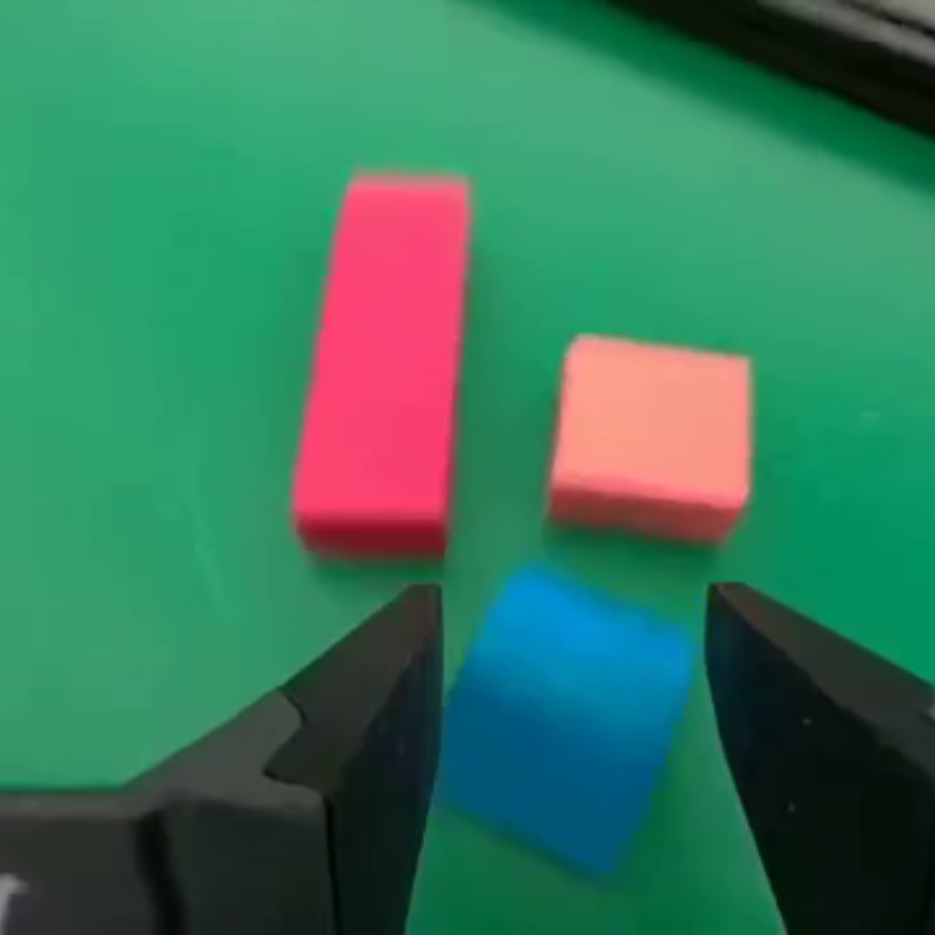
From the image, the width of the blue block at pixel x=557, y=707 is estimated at 3.0 centimetres.
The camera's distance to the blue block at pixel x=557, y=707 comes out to 11.5 centimetres.
